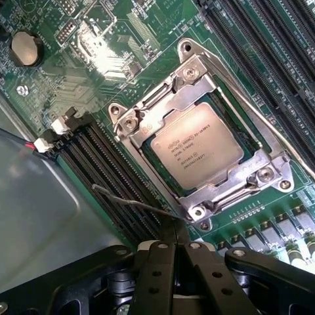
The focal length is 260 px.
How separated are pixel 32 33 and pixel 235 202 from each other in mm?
165

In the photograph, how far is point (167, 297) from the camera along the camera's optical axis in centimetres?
7.4

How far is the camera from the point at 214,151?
0.482 feet

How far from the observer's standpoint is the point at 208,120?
143 mm

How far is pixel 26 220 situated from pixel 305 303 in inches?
5.53

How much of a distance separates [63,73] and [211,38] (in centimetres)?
9.4

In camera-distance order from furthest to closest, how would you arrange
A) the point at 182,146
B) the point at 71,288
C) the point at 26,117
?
the point at 26,117
the point at 182,146
the point at 71,288

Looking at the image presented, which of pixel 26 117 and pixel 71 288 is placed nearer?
pixel 71 288

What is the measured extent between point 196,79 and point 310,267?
0.135 meters

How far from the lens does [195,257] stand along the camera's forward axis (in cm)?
10.2

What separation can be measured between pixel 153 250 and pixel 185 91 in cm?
8.3

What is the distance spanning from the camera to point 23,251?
136 millimetres

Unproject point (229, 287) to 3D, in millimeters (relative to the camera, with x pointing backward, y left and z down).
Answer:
(-79, -22, 40)

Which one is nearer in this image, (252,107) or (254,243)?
(252,107)

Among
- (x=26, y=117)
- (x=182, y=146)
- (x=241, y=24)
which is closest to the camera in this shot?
(x=241, y=24)

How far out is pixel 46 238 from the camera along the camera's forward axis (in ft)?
0.497

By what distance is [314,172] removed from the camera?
14.1cm

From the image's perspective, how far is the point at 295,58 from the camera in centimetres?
12.6

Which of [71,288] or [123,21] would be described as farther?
[123,21]

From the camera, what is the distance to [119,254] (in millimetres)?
104

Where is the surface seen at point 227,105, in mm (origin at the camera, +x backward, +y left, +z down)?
(-142, -38, -28)

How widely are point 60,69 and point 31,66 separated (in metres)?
0.020

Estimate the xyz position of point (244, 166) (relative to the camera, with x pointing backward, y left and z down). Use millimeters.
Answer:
(-145, -49, 5)
